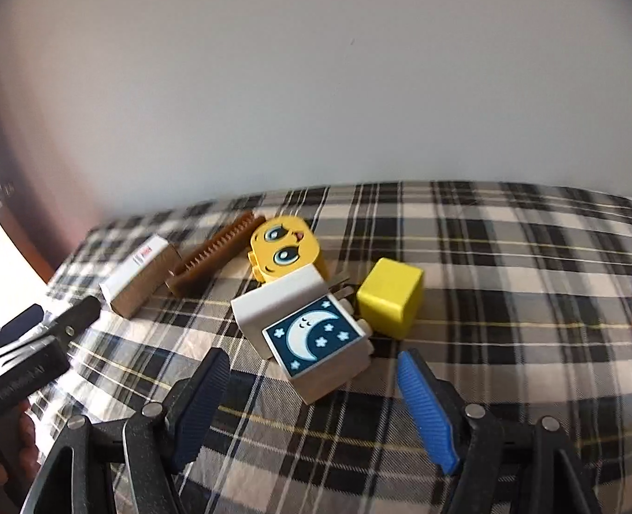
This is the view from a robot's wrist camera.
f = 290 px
Input: Which is the far one, the surface at (306, 160) or the surface at (128, 391)?
A. the surface at (128, 391) B. the surface at (306, 160)
Output: B.
Input: What's the distance to the surface at (469, 160) from the camera position?
A. 46 centimetres B. 23 centimetres
Output: B.
Input: camera-to-surface at (94, 145) minus camera-to-surface at (510, 330)?
A. 21 centimetres B. 37 centimetres
Output: A.
